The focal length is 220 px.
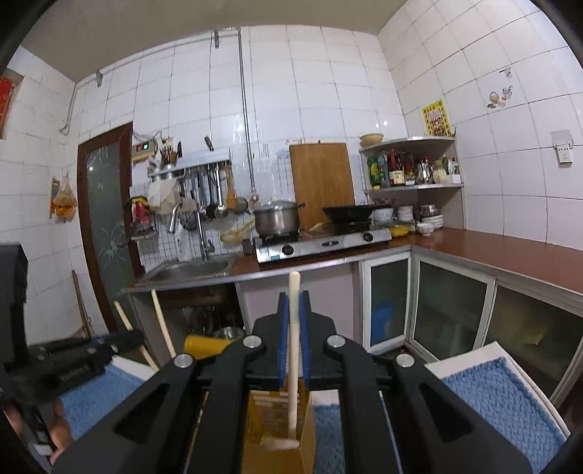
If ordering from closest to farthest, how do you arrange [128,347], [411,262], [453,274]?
[128,347], [453,274], [411,262]

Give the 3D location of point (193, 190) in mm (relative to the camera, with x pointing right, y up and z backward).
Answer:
(-660, 331, -1387)

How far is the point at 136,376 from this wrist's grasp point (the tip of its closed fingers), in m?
0.431

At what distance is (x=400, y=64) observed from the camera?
1.364 metres

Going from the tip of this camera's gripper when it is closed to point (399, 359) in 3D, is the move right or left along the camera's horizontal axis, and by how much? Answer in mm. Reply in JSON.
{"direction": "right", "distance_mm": 37}

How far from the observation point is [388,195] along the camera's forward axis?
1.594 metres

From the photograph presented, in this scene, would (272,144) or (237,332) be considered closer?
(237,332)

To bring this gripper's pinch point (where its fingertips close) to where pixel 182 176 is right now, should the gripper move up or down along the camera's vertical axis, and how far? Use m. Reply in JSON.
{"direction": "up", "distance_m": 0.458}

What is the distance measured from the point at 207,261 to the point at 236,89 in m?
1.261

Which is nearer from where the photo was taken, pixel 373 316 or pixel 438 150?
pixel 373 316

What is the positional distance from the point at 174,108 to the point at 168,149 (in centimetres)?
37.1

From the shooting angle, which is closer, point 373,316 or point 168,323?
point 373,316

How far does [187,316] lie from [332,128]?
1801 mm

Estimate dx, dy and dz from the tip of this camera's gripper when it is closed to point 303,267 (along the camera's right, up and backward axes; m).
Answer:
(0.051, -0.085, -0.853)

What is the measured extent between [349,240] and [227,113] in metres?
1.217

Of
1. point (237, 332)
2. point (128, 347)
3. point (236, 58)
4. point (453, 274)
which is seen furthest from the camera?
point (236, 58)

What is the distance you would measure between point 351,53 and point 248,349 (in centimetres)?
228.4

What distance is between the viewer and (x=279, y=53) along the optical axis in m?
1.373

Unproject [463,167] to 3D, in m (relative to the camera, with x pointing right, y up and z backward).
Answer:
(1.158, 0.488, -1.125)

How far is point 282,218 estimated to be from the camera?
114.4cm

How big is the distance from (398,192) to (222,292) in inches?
57.34

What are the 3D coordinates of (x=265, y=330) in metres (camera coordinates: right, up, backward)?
(-0.011, -0.039, -0.089)

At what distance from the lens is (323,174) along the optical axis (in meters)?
1.532

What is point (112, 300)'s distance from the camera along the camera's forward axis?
1.441 metres

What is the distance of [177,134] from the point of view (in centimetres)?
134.8

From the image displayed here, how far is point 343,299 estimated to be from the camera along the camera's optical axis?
44.25 inches

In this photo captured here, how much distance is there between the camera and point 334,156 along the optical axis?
1.530 meters
